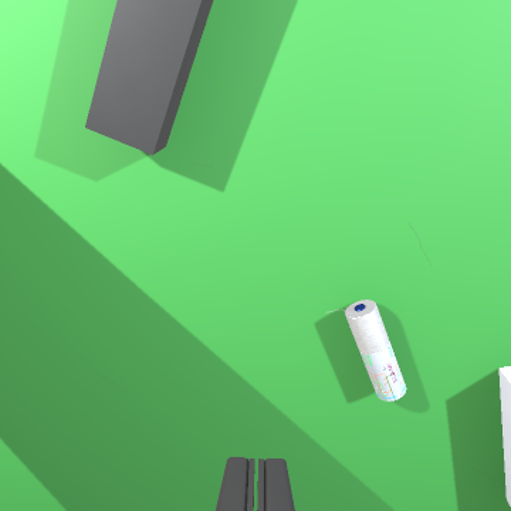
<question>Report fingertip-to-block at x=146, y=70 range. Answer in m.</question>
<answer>0.196 metres.</answer>
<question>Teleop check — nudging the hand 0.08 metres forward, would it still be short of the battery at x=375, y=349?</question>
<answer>Yes.</answer>
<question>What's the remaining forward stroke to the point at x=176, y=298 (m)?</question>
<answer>0.184 metres.</answer>
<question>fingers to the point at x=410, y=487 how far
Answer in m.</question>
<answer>0.295 metres.</answer>
